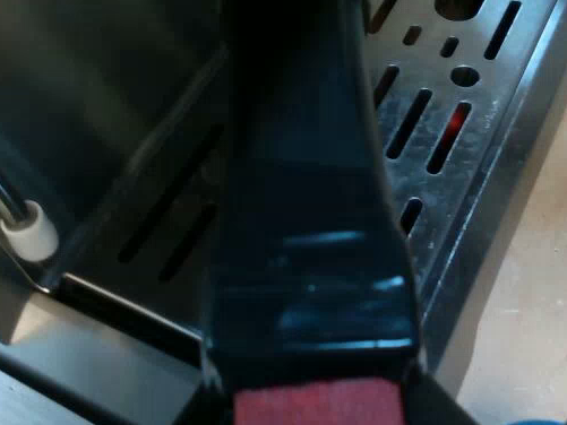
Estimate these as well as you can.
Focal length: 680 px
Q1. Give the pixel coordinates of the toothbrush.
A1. This image doesn't seem to have a toothbrush in it.

Q2. Looking at this photo, what's the depth of the drip tray @ <453, 129>?
A2. 10.1 inches from the camera.

